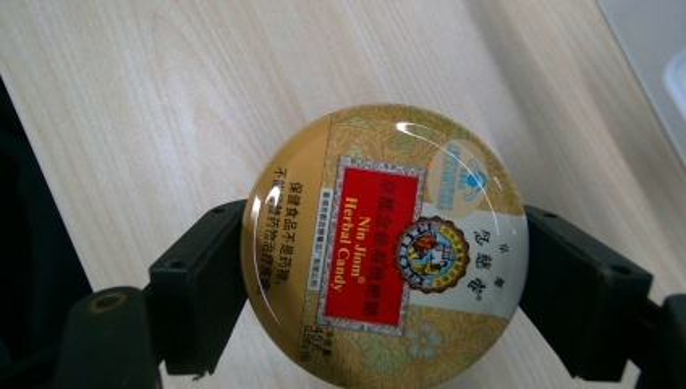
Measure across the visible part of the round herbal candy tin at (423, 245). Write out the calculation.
Physical size ≈ 5.9 cm
Edge pixels: (241, 245), (526, 245)
Size in pixels = 526 − 241 = 285 px
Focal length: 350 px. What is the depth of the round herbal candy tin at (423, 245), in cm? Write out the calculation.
Distance = focal length × physical size / size in pixels = 350 × 5.9 / 285 = 7.2 cm
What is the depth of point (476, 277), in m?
0.072
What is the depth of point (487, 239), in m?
0.072
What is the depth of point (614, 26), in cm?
13.9
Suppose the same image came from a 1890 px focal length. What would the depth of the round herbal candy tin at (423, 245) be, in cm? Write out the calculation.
Distance = focal length × physical size / size in pixels = 1890 × 5.9 / 285 = 39.1 cm
